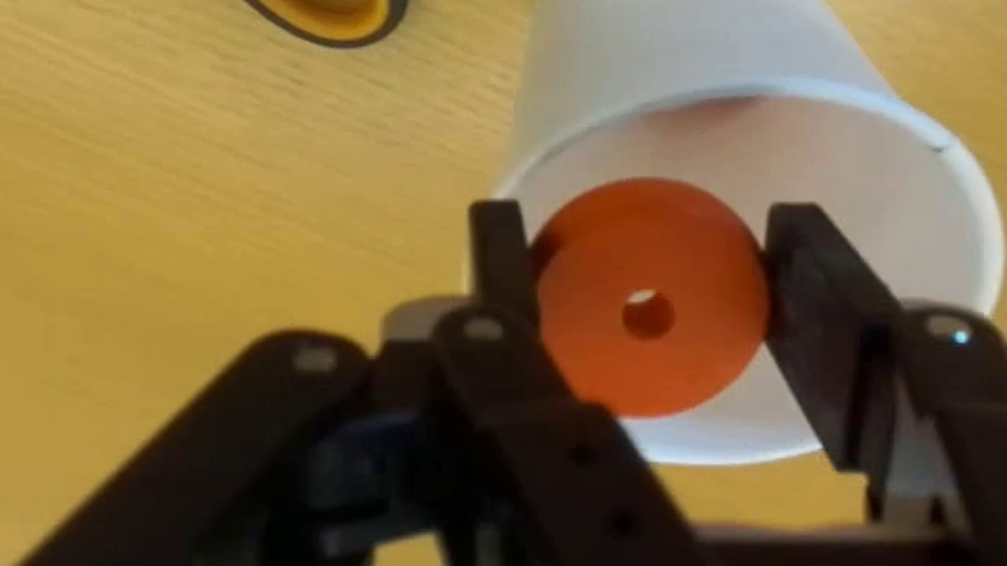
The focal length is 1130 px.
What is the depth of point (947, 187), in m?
0.179
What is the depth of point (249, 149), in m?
0.306
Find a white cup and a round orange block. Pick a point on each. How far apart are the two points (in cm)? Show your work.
White cup: at (704, 81), depth ~ 16.6 cm
Round orange block: at (648, 259), depth ~ 15.7 cm
Gap across the image ~ 2.7 cm
Depth gap = 16.6 - 15.7 = 0.9 cm
Total distance = sqrt(gap across the image**2 + depth gap**2) = sqrt(2.7**2 + 0.9**2) = 2.8 cm
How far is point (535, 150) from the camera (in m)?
0.173
